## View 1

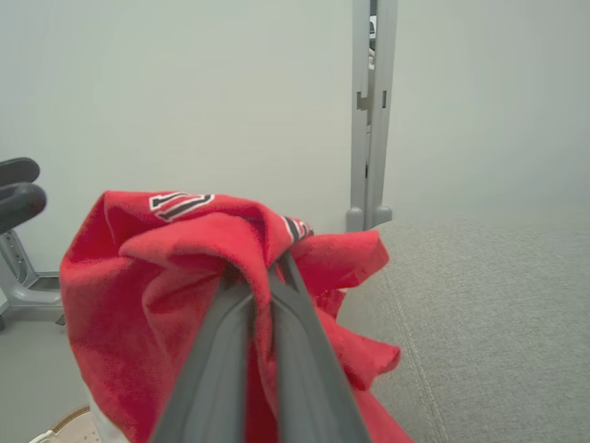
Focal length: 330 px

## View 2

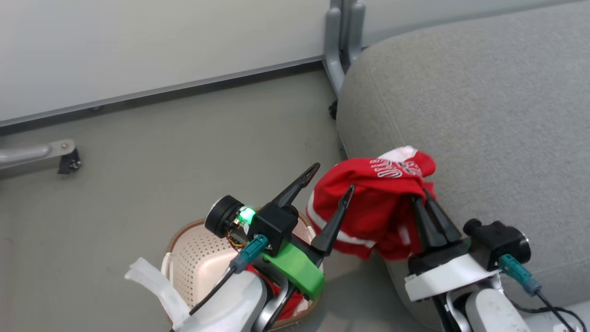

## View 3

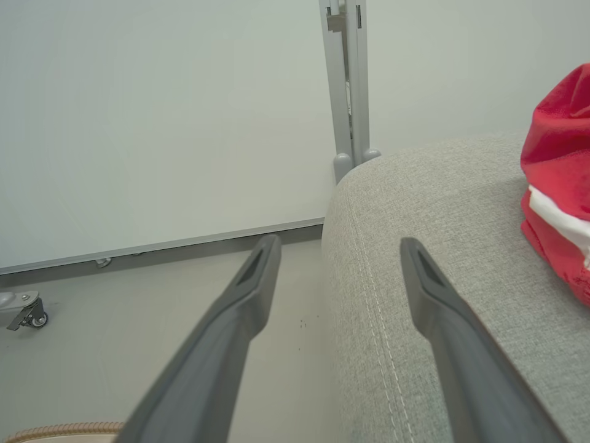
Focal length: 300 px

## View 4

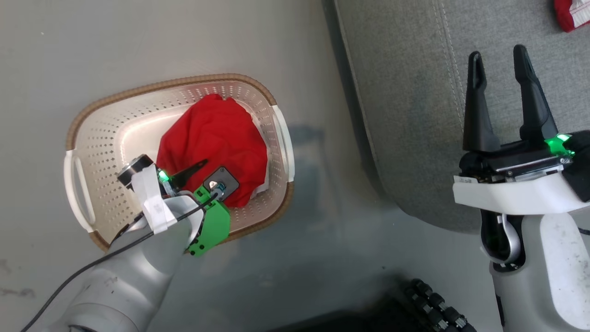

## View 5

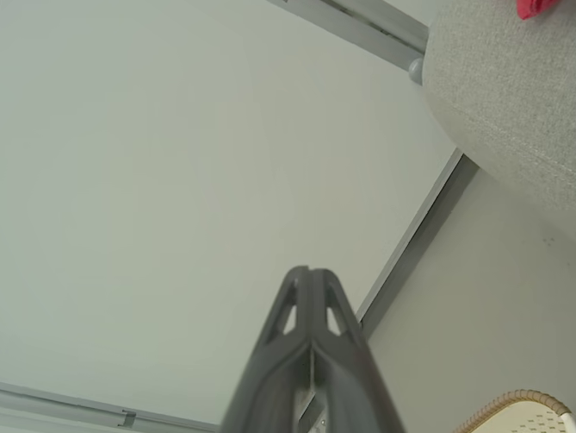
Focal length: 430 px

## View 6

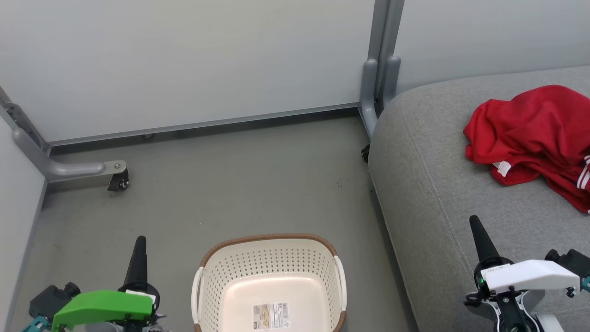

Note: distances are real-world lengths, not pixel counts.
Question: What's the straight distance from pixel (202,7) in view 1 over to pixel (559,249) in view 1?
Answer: 696mm

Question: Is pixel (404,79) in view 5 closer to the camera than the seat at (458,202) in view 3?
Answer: No

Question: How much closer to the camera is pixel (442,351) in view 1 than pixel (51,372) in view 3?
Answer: 318mm

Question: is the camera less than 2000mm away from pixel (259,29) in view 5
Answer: Yes

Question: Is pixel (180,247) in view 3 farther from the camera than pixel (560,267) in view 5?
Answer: Yes

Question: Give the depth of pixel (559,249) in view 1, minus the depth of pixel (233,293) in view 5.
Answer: -502mm

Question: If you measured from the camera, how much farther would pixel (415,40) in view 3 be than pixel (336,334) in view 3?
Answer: 287mm

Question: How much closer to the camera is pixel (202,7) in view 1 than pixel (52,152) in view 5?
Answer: 129mm

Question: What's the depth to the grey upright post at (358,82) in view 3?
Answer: 574mm

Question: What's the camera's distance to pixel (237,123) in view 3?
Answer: 620mm

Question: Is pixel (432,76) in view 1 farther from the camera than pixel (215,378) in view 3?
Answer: Yes

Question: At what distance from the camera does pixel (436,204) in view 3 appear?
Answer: 246mm

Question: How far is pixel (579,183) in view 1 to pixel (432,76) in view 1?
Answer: 425mm

